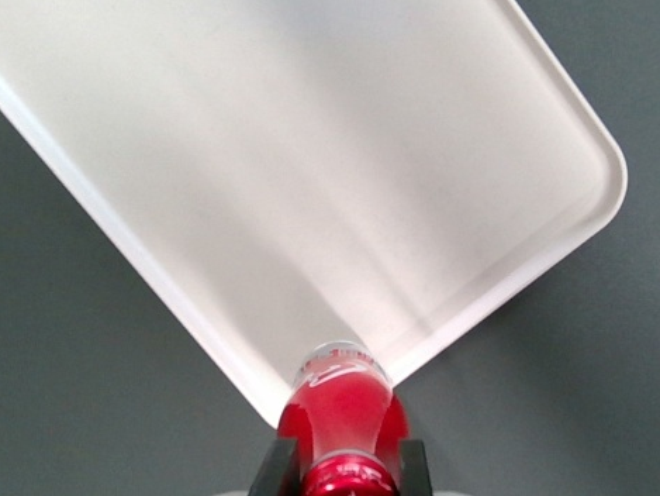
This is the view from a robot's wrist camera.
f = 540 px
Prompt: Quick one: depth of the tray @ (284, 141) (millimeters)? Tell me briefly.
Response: The tray @ (284, 141) sits about 315 mm away.

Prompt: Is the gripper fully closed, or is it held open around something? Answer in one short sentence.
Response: The gripper is partly open, with its fingers closed around a red object.

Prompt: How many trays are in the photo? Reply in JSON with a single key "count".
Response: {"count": 1}

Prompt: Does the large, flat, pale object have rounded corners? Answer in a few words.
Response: Yes, they are rounded.

